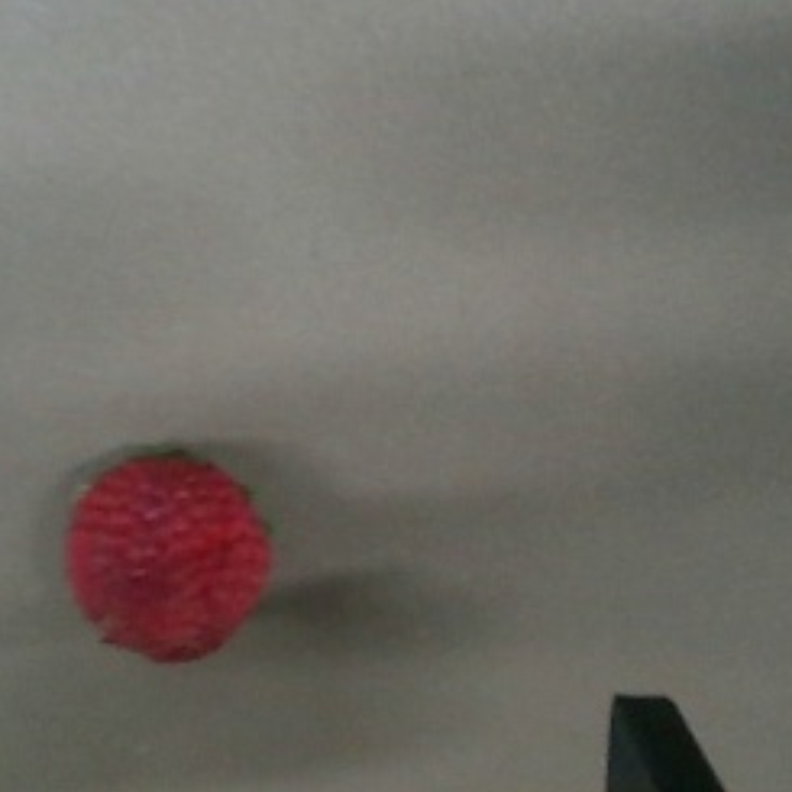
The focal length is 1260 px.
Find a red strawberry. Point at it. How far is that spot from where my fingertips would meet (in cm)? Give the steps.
Where the fingertips would meet: at (241, 765), depth: about 16.4 cm
Red strawberry: at (169, 554), depth: about 18.2 cm
Ahead = object depth - fingertip depth = 18.2 - 16.4 = 1.8 cm
Right of the fingertips: about -1.2 cm
Down from the fingertips: about -2.4 cm
Distance = sqrt(ahead^2 + right^2 + down^2) = sqrt(1.8^2 + (-1.2)^2 + (-2.4)^2) = 3.2 cm
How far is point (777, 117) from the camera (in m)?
0.195
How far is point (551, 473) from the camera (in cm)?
20.6
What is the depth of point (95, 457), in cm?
20.3
